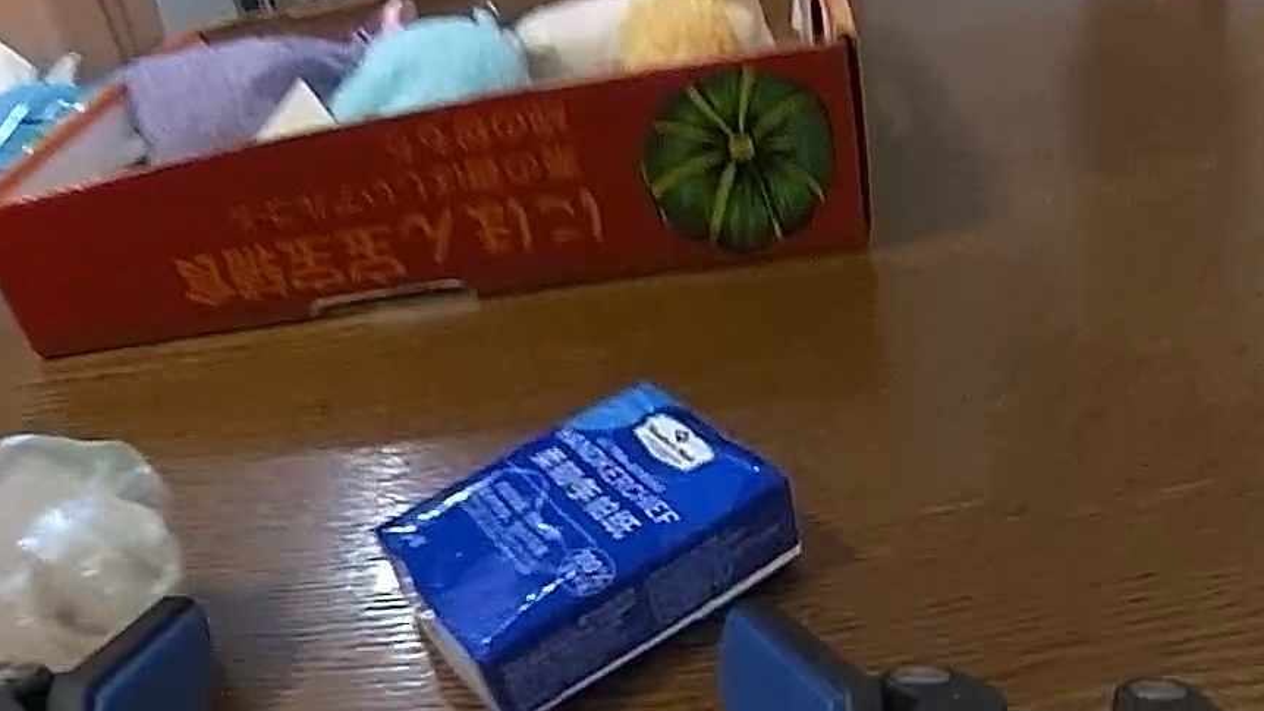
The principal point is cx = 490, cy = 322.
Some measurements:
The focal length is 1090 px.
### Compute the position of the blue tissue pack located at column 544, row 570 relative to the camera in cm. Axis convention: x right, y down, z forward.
[1.4, 4.1, 21.1]

